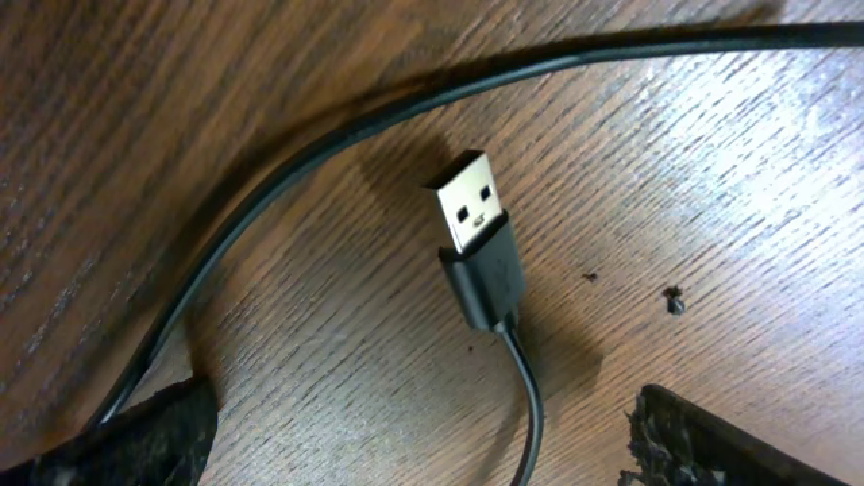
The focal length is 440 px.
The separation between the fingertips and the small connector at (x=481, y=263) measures 38 millimeters.
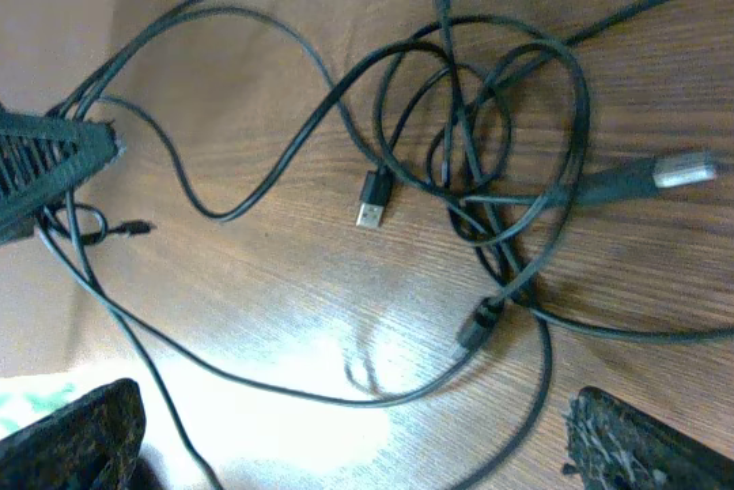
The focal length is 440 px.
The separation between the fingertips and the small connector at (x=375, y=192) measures 153 millimeters.
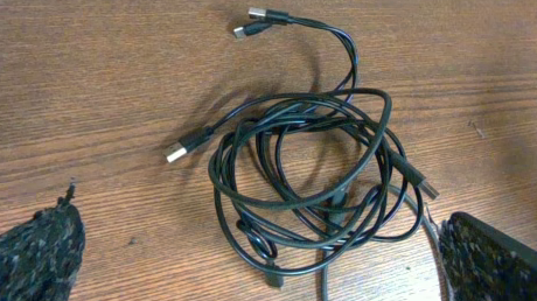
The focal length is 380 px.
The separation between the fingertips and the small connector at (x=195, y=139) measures 157 millimeters.
